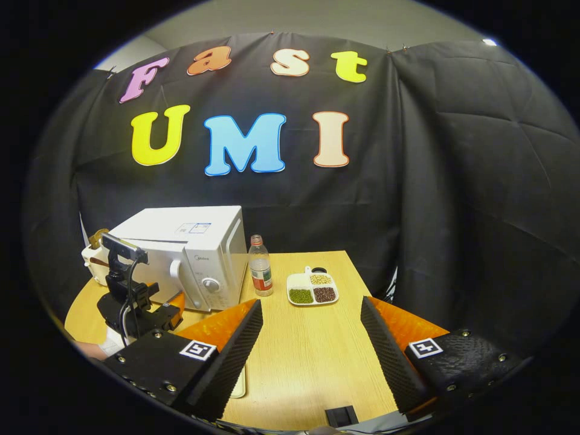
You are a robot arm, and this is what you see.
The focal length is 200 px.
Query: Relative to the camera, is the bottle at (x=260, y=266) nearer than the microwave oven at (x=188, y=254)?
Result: no
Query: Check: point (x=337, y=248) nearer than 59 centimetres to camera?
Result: no
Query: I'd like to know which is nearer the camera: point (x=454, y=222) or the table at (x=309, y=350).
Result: the table at (x=309, y=350)
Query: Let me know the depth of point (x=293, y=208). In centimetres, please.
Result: 84.4 centimetres.
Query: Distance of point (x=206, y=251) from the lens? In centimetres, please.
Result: That's 38.0 centimetres.
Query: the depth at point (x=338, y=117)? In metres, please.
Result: It's about 0.758 metres away.
